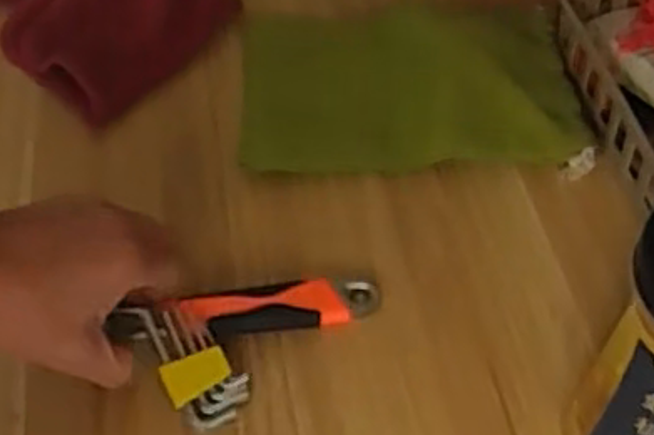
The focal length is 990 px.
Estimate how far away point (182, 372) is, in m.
0.527
